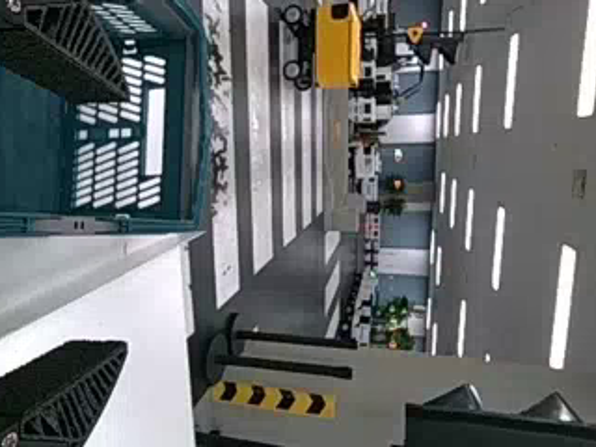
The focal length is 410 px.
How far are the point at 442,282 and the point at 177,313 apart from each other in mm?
11477

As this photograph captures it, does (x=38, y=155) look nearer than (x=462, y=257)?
Yes

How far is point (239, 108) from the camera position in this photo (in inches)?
114.76

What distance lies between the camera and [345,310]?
986.6 centimetres

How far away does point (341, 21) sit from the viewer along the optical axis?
381.8 cm

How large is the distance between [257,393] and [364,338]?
7232 millimetres

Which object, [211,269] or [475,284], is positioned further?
[475,284]

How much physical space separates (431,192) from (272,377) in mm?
12223

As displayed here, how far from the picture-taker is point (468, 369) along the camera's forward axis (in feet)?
9.197

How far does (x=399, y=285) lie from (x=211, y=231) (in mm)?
12721

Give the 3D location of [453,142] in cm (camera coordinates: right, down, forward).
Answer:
(398.4, -208.7, 1052.6)

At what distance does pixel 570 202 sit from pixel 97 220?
4411 mm

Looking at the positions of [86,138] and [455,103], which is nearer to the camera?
[86,138]

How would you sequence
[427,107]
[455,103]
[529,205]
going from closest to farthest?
[529,205], [455,103], [427,107]

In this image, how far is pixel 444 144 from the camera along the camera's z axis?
469.62 inches

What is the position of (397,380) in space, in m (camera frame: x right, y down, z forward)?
(0.652, 1.039, 2.684)

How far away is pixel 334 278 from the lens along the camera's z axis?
27.010ft

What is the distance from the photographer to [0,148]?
1.116 ft

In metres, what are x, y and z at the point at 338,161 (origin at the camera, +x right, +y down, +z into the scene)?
(0.718, -1.136, 7.393)

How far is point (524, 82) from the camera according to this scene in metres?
5.219

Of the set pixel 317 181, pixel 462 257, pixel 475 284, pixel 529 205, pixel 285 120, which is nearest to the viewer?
pixel 285 120

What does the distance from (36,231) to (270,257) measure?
11.813 ft

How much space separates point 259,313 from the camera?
3530 mm
